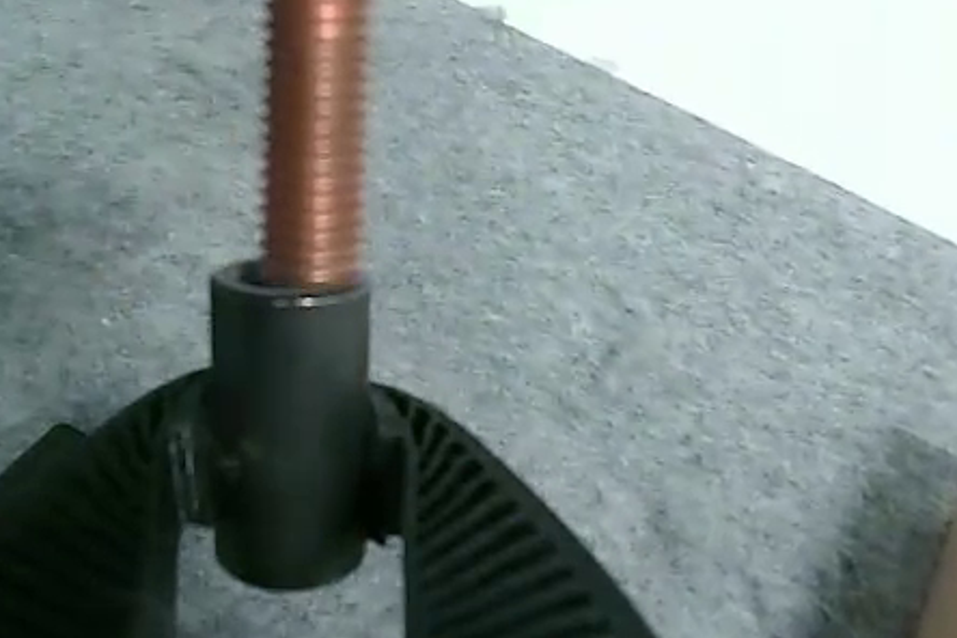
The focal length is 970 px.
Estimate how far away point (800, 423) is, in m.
0.306
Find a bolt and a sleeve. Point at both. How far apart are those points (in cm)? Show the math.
Bolt: at (320, 65), depth ≈ 11.1 cm
Sleeve: at (287, 442), depth ≈ 11.2 cm
Offset in the image plane ≈ 4.3 cm
Depth offset = 11.2 − 11.1 = 0.1 cm
Distance = √(offset in the image plane² + depth offset²) = √(4.3² + 0.1²) = 4.3 cm
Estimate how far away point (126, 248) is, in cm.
30.5
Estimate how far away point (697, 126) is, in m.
0.451
